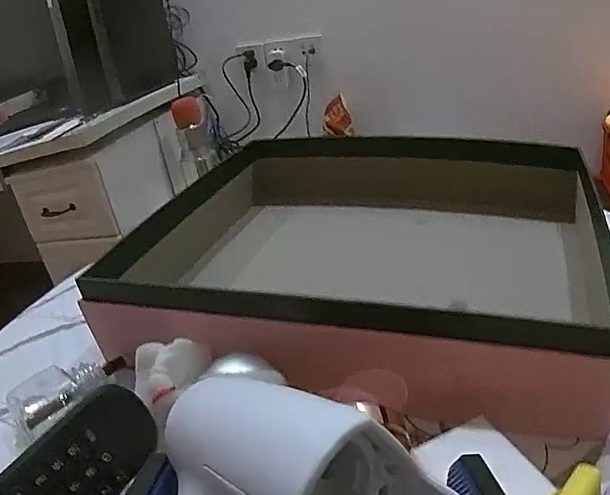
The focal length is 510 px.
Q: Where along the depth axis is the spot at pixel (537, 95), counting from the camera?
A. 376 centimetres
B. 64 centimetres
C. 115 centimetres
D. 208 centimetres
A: C
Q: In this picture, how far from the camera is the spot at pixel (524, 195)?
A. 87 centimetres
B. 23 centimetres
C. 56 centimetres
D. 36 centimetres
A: D
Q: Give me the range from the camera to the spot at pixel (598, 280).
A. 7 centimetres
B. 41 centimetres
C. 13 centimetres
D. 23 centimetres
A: D
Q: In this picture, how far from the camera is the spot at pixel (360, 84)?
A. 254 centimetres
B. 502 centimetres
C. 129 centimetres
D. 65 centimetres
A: C
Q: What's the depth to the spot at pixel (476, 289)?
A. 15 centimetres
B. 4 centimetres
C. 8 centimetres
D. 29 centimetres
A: D
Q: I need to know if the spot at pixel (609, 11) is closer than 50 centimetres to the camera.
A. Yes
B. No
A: B
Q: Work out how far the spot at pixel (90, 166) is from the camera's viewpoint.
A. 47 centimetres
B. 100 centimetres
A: B
